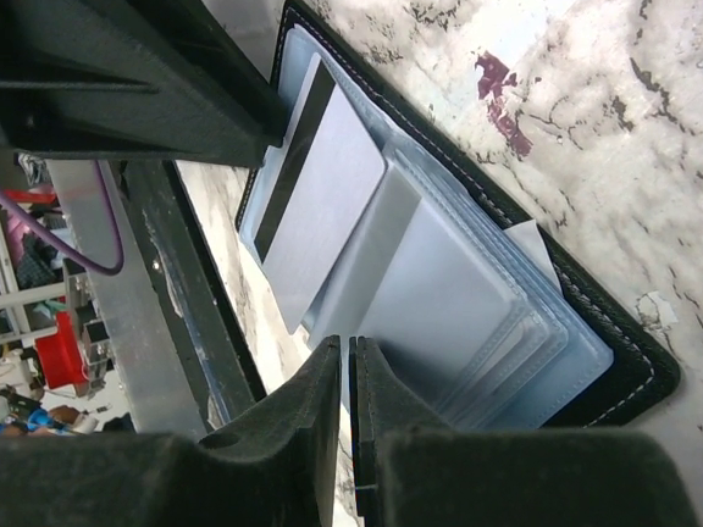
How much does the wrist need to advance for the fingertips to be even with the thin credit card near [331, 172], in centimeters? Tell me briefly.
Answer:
4.1 cm along the approach axis.
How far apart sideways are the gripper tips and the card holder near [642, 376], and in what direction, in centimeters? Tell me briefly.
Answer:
Roughly 5.9 cm to the right.
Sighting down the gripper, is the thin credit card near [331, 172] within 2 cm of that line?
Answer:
no
